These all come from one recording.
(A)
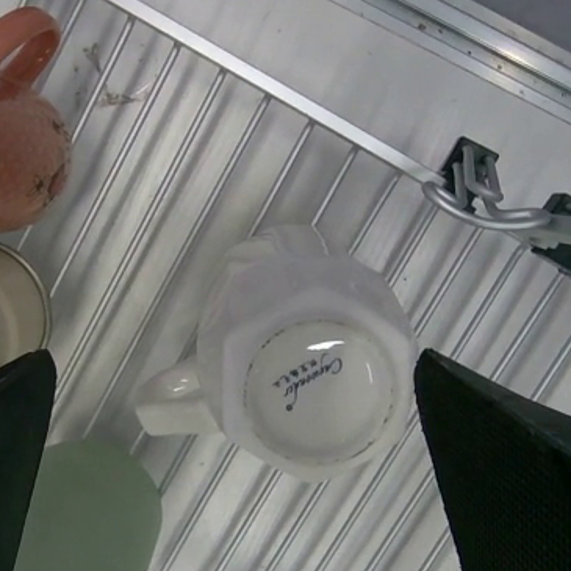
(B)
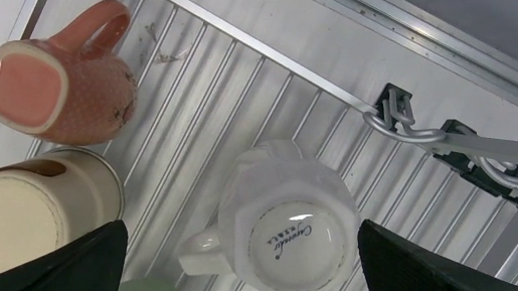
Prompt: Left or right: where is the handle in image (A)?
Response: left

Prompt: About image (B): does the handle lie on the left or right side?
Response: left

